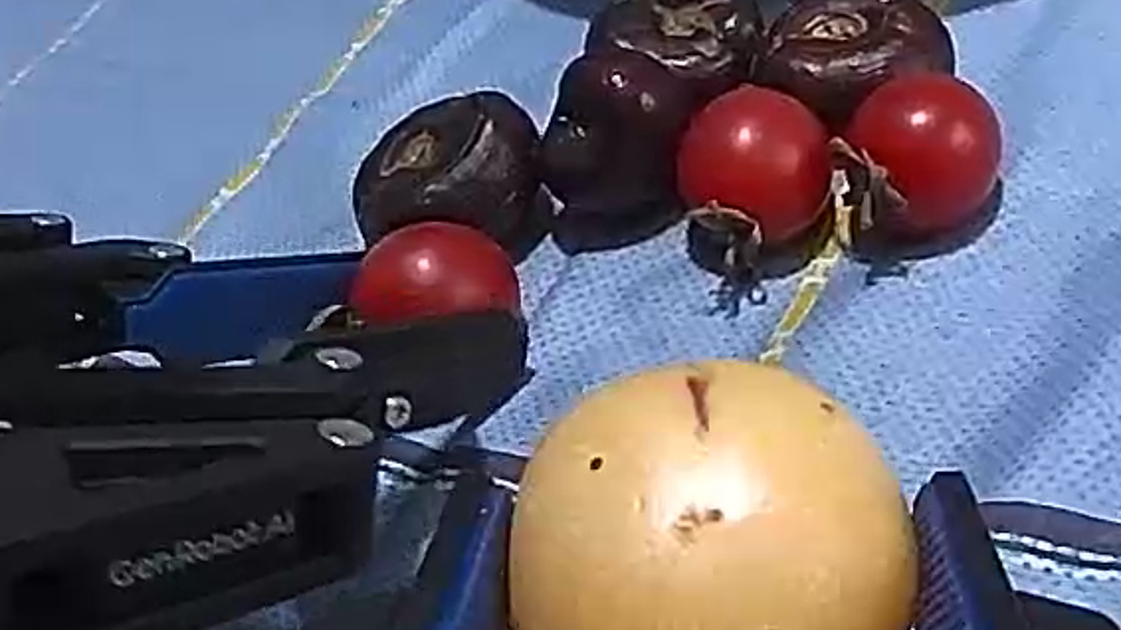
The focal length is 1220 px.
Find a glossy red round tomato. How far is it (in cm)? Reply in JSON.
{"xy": [416, 272], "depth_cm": 20.9}
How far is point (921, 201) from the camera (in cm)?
21.8
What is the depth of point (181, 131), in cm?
32.1
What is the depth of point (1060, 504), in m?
0.174
